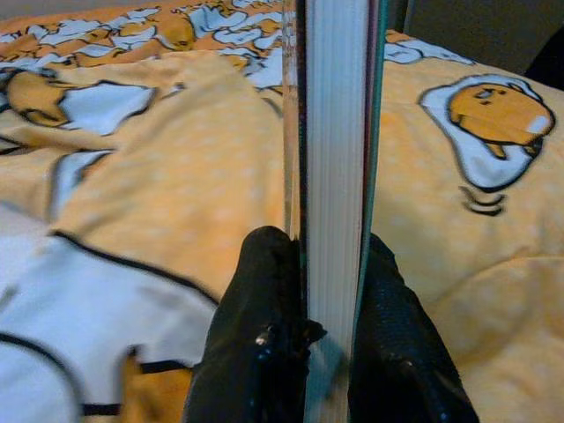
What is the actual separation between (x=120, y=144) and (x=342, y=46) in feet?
1.097

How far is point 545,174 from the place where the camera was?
1.092 feet

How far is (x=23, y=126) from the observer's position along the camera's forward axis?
0.357m

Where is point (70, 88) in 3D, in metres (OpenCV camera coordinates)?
(-0.254, -0.144, 0.425)

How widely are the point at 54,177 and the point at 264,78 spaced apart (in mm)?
332

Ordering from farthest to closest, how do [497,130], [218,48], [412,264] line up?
1. [218,48]
2. [497,130]
3. [412,264]

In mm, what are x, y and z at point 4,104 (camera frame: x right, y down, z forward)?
(-282, -107, 362)

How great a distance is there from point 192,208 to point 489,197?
256 mm

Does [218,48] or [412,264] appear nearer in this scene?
[412,264]

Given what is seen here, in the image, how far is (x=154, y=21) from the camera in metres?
0.886

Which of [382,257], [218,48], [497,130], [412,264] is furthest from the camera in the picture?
[218,48]

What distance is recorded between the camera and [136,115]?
15.87 inches

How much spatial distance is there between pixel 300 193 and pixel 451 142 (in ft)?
1.159

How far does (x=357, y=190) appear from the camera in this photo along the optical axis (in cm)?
6.2

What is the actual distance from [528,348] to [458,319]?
79mm

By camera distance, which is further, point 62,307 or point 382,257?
point 62,307

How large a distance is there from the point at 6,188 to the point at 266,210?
0.767 feet

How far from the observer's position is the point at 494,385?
271mm

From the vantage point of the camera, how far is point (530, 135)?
37.2cm

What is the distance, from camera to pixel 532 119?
1.298 ft

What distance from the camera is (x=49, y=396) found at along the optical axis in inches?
8.04

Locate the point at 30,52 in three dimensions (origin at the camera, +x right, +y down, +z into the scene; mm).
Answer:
(-521, -325, 737)

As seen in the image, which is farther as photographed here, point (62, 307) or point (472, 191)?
point (472, 191)
